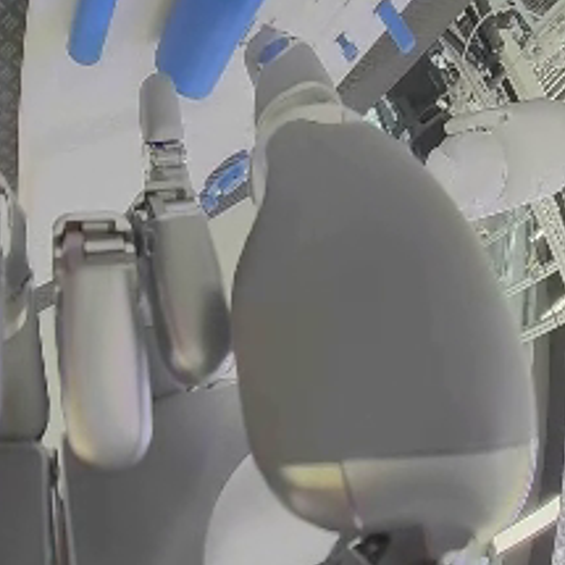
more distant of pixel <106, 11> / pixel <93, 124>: pixel <93, 124>
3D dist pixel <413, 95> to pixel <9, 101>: 189.5 centimetres
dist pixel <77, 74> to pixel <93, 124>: 3.7 centimetres
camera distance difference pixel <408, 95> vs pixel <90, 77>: 154.6 centimetres
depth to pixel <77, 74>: 12.6 centimetres
